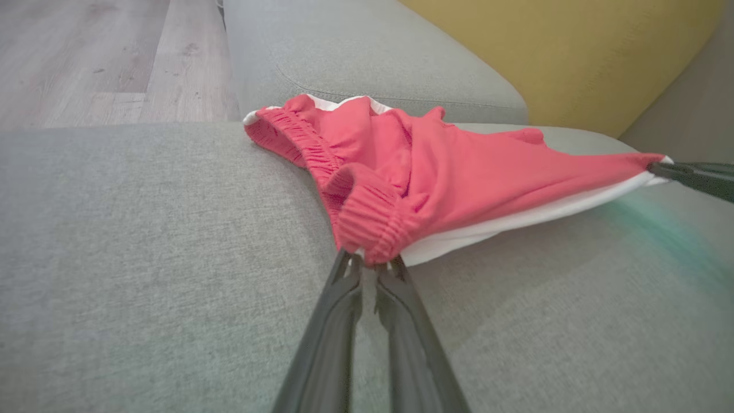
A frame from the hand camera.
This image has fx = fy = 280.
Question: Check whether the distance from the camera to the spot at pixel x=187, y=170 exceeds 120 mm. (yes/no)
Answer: yes

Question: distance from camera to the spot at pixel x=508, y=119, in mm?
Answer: About 568 mm.

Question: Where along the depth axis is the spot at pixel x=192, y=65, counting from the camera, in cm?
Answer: Approximately 100.9 cm.

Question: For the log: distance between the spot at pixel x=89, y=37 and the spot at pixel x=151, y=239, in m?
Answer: roughly 1.424 m

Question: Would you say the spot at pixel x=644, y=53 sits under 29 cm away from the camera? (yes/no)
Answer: no

